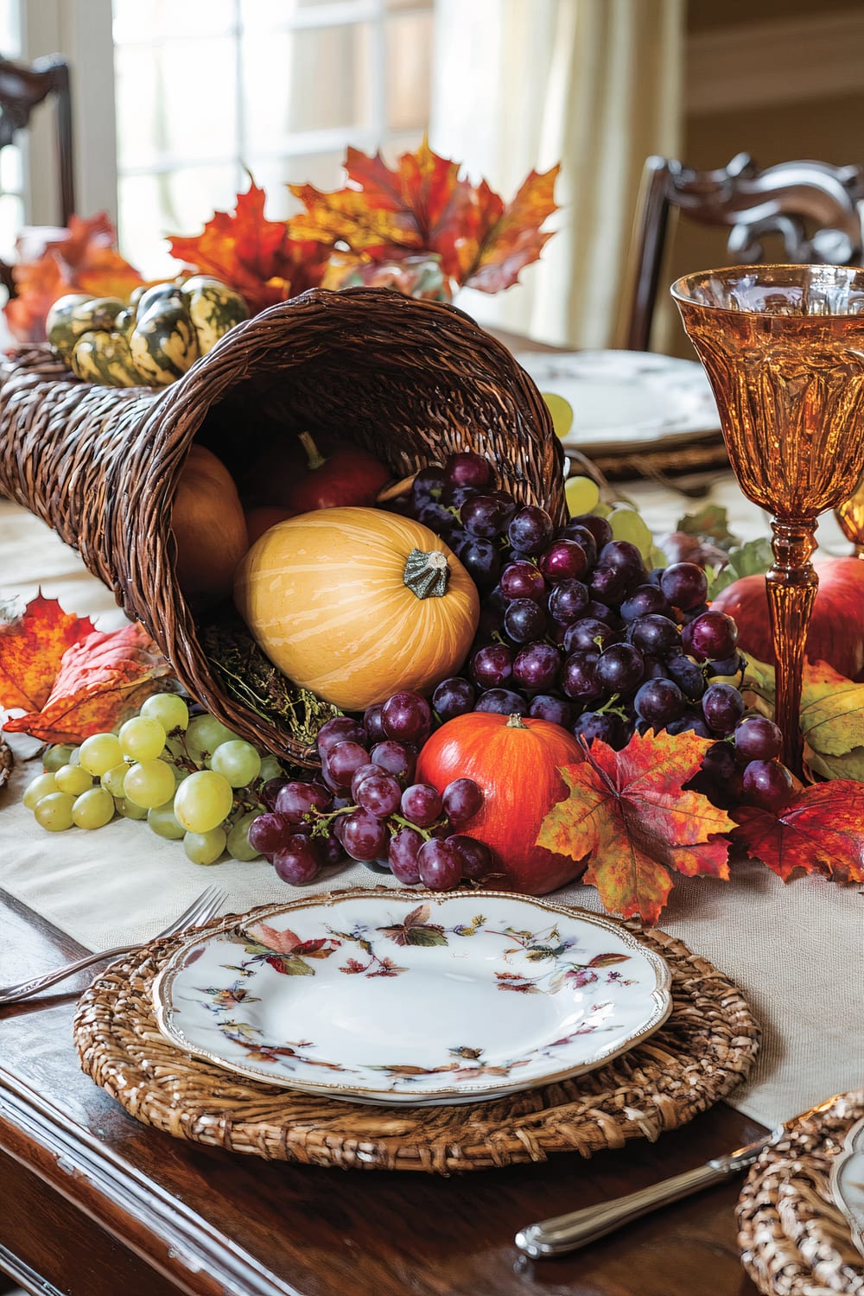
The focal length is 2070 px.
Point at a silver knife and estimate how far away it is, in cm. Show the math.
Position in the image: (632, 1203)
Edges: (521, 1249), (824, 1104)
Size in the image = √((824 − 521)² + (1249 − 1104)²) = 336 px
Actual size ≈ 15.0 cm
Depth = focal length × actual size ÷ size in the image = 2070 × 15.0 ÷ 336 = 92.4 cm
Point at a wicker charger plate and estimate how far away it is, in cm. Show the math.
Position in the image: (422, 1133)
Edges: (85, 1070), (747, 1070)
Size in the image = 747 − 85 = 662 px
Actual size ≈ 31.6 cm
Depth = focal length × actual size ÷ size in the image = 2070 × 31.6 ÷ 662 = 98.8 cm
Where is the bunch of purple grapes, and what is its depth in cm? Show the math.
Position in the image: (587, 627)
Edges: (409, 495), (785, 779)
Size in the image = √((785 − 409)² + (779 − 495)²) = 471 px
Actual size ≈ 28.6 cm
Depth = focal length × actual size ÷ size in the image = 2070 × 28.6 ÷ 471 = 125.7 cm
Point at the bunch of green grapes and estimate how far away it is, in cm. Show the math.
Position in the image: (158, 782)
Edges: (34, 779), (277, 777)
Size in the image = √((277 − 34)² + (779 − 777)²) = 243 px
Actual size ≈ 15.0 cm
Depth = focal length × actual size ÷ size in the image = 2070 × 15.0 ÷ 243 = 127.8 cm
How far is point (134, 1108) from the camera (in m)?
0.984
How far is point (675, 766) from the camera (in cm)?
118.1
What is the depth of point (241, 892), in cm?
121.3
